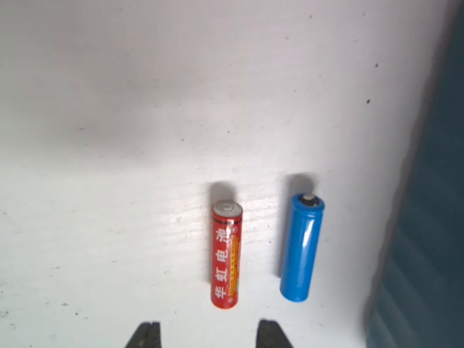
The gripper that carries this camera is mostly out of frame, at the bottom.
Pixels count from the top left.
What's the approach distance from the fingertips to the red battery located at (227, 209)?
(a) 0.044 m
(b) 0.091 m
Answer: a
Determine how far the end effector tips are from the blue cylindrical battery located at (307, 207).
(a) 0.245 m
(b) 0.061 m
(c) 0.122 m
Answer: b
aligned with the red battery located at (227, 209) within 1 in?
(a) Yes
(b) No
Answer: a
